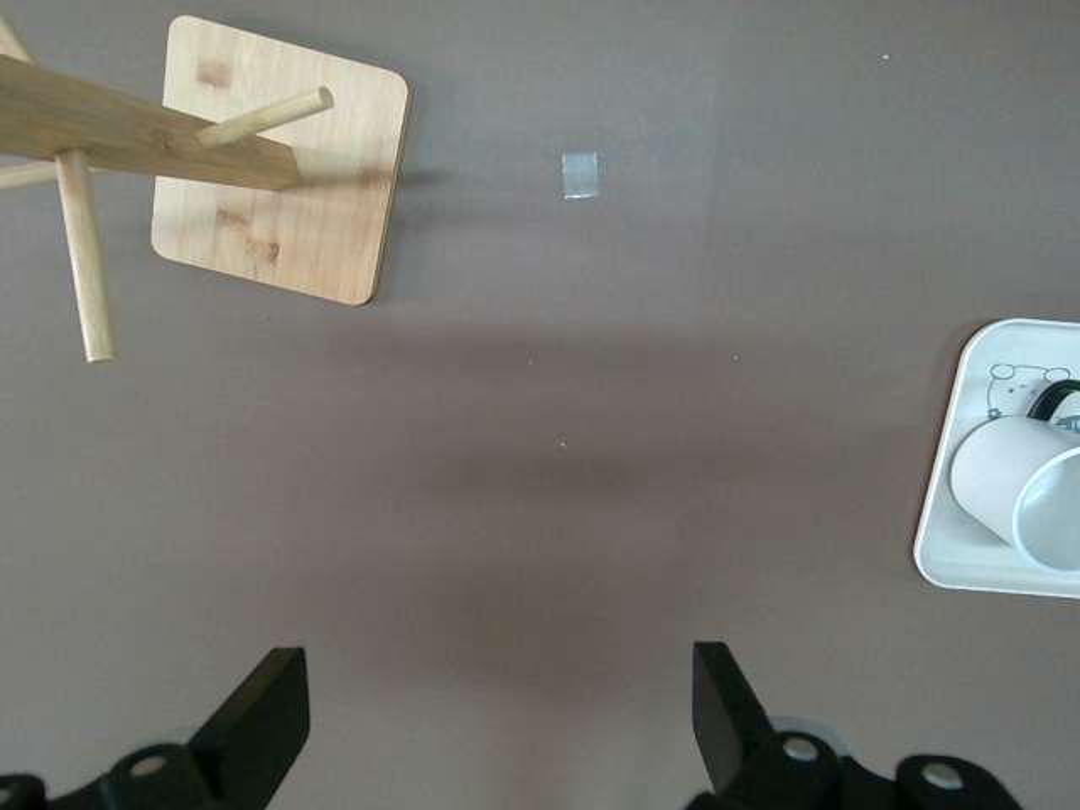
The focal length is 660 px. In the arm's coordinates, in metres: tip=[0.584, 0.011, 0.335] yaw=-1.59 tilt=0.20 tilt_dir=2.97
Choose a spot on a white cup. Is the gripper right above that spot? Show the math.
White cup: pixel (1018, 464)
Where the gripper would land: (544, 367)
Gap right in the image ~ 0.321 m
Gap up in the image ~ -0.058 m
Image right, in the arm's axes = (cos(yaw), sin(yaw)) = (cos(-1.59), sin(-1.59)) = (-0.019, -1.000)
Image up, in the arm's axes = (-sin(yaw), cos(yaw)) = (1.000, -0.019)
Move = gap right * image right + gap up * image up = 0.321 * (-0.019, -1.000) + (-0.058) * (1.000, -0.019) = (-0.064, -0.320) m
New position = tip + move = (0.584, 0.011) + (-0.064, -0.320) = (0.520, -0.309) m
Distance to move = sqrt((-0.064)**2 + (-0.320)**2) = 0.326 m
Lined up (within 0.02 m)? 0.326 >= 0.02, so no
